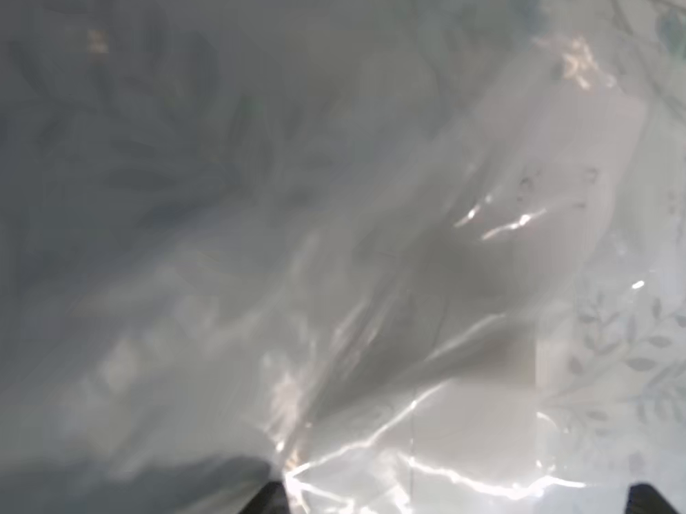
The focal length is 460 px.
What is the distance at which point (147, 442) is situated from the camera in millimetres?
104

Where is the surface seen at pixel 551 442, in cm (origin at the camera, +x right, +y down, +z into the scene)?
(5.9, 5.0, 12.2)

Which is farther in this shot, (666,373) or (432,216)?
(666,373)

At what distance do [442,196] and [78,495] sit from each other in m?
0.088

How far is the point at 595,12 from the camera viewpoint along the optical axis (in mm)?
89

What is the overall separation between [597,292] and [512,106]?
0.172 ft

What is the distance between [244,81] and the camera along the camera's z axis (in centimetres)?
8.6

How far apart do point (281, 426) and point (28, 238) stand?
55 millimetres

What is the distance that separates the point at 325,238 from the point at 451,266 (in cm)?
2.8

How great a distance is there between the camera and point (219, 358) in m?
0.101

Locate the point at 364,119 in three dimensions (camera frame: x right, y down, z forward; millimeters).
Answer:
(5, -25, 90)

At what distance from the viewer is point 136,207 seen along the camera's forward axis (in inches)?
3.57

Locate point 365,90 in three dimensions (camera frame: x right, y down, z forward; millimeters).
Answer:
(5, -30, 89)

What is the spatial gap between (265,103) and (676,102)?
0.313 ft

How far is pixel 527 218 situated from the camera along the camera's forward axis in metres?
0.101

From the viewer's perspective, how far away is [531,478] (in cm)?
12.5

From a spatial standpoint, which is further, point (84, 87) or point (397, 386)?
point (397, 386)

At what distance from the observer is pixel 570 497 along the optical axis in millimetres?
129

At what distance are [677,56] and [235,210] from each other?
0.105 m

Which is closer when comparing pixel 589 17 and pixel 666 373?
pixel 589 17

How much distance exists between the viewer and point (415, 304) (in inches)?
4.08
